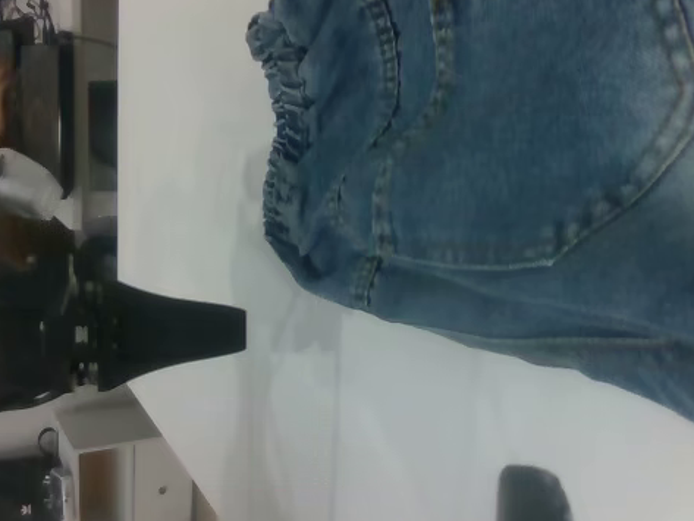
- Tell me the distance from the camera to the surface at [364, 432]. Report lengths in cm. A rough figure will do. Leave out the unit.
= 46
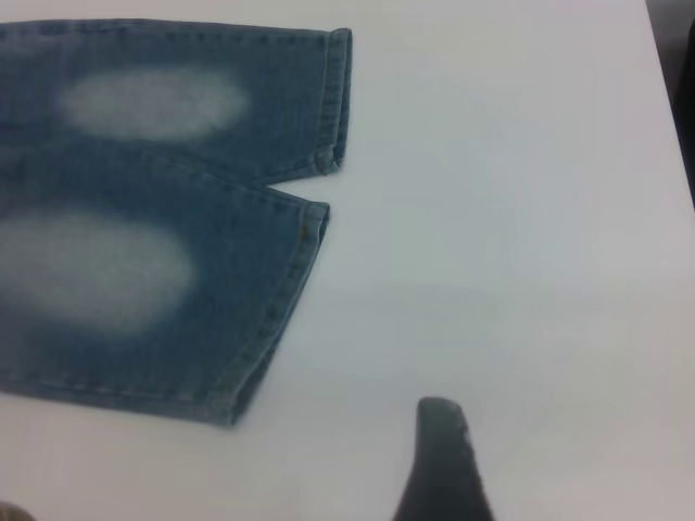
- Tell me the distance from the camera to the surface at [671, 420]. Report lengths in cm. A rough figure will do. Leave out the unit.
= 40
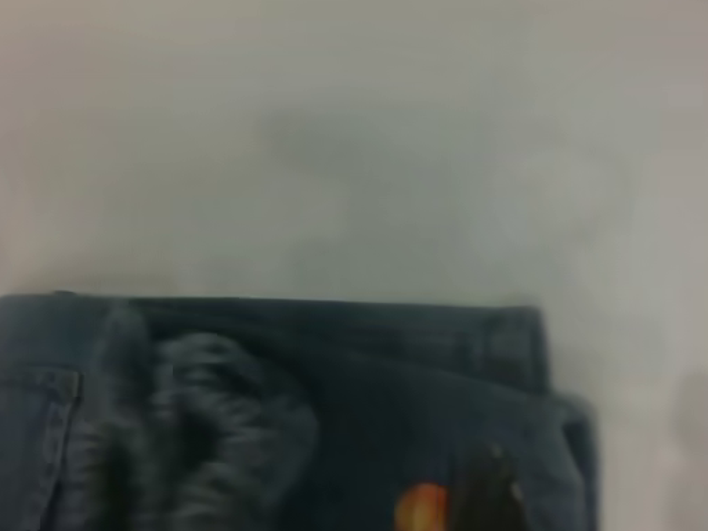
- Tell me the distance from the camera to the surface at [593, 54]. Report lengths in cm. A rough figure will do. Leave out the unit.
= 31
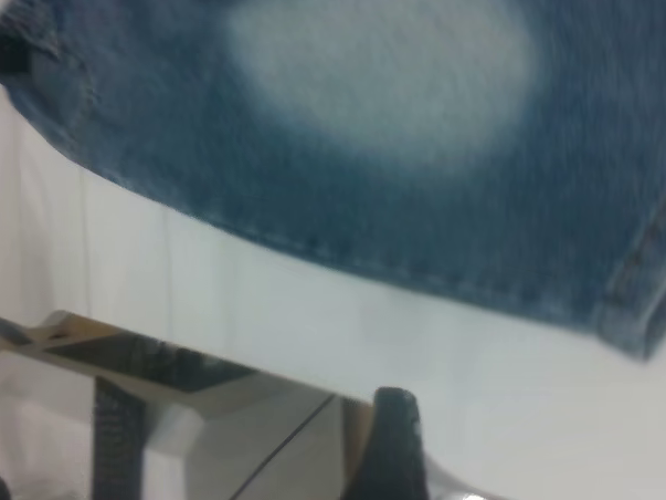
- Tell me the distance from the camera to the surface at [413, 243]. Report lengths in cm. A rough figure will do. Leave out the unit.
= 31
